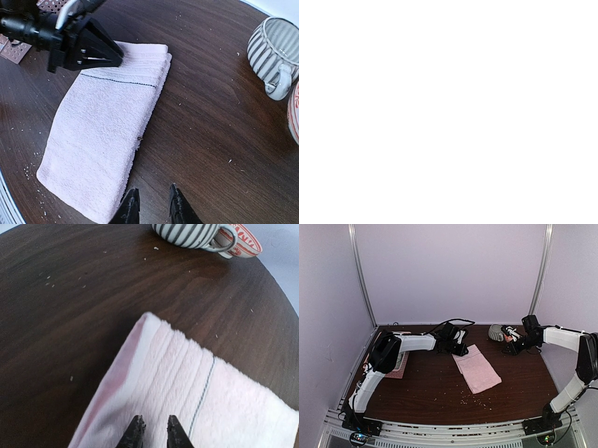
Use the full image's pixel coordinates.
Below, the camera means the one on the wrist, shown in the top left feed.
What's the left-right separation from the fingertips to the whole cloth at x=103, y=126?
Left: 75 mm
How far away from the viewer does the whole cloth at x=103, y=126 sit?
227 mm
